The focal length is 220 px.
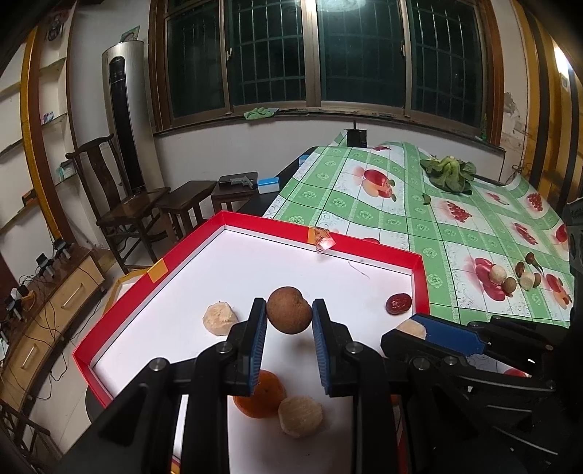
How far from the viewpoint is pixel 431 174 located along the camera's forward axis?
485 mm

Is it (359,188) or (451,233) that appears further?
(359,188)

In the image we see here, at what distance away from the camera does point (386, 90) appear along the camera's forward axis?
1117mm

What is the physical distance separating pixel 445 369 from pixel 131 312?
9.93 inches

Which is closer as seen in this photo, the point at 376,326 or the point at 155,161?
the point at 376,326

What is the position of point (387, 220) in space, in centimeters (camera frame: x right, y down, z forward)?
(16.1, -4.3, 34.2)

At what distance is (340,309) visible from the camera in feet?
0.649

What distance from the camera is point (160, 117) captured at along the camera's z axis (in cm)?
143.4

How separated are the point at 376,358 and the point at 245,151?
1.598 meters

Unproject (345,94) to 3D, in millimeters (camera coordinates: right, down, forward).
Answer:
(380, -1016, 1224)

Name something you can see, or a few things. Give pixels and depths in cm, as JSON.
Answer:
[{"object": "green fruit-print tablecloth", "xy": [401, 204], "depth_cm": 38.5}, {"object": "pale peeled fruit", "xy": [300, 416], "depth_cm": 10.0}, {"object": "round brown fruit", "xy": [289, 314], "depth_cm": 10.8}, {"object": "orange", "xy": [263, 396], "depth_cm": 11.0}, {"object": "leafy green vegetable", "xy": [449, 173], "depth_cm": 45.0}, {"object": "red-walled tray", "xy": [379, 249], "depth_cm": 23.6}]

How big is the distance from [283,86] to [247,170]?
69.2 centimetres

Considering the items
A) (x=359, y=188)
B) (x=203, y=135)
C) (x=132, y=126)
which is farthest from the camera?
(x=203, y=135)

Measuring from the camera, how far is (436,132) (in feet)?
3.410

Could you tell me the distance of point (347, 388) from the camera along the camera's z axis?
0.064 metres

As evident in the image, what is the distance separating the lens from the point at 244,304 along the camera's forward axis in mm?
204

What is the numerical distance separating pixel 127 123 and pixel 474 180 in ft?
6.411

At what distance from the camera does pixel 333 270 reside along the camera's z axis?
0.241m
